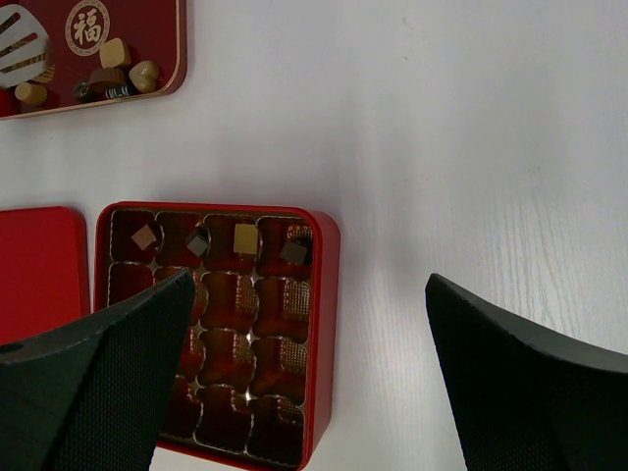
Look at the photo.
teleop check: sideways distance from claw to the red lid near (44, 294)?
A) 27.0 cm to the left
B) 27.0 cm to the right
A
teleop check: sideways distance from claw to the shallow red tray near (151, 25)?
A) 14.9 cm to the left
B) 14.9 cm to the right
A
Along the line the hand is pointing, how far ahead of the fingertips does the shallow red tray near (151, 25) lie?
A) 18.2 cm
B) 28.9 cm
B
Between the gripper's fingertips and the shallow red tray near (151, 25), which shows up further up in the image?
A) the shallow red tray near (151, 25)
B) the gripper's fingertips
A
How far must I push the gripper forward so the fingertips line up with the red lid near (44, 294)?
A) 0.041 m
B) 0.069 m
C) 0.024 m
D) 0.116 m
D
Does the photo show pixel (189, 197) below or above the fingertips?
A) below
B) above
B
